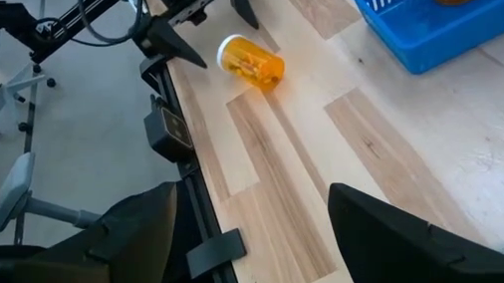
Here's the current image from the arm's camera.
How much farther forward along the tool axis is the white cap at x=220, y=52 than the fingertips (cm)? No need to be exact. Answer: 28 centimeters
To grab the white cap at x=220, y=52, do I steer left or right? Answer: Left
